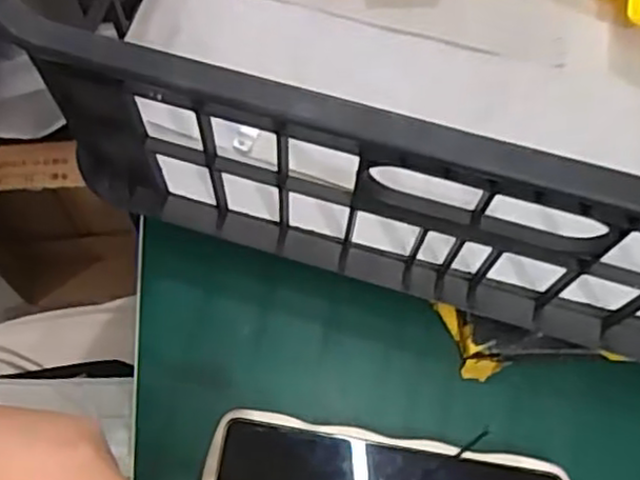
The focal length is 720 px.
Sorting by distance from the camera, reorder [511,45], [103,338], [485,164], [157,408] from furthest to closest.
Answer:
[103,338], [511,45], [157,408], [485,164]

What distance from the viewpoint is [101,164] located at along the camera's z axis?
364 millimetres

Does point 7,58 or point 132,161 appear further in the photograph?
point 7,58

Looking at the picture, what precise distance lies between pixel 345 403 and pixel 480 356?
0.07m

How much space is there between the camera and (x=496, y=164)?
0.24 m

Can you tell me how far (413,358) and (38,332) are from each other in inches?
11.10

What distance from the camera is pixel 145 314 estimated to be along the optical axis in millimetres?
367

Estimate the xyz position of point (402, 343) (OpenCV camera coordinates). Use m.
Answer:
(0.042, 0.054, 0.370)

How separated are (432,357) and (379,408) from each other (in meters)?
0.04

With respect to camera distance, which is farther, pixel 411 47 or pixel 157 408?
pixel 411 47

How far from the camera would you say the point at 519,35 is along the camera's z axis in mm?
422

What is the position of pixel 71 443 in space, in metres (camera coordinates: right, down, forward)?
(-0.087, 0.072, 0.242)

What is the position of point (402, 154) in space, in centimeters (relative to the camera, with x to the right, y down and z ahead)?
(2.8, -2.9, 25.2)

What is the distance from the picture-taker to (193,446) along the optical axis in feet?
1.10

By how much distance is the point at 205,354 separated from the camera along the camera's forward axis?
0.36 m

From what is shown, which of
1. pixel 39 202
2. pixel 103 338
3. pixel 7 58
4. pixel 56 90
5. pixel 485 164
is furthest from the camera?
pixel 39 202

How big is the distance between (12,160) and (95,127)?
505 mm

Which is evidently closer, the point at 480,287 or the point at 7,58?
the point at 480,287

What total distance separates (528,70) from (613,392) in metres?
0.18

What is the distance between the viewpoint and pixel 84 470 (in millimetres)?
238

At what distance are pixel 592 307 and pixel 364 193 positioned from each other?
0.448ft

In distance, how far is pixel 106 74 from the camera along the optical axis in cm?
25.9

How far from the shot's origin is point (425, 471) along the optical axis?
1.101ft
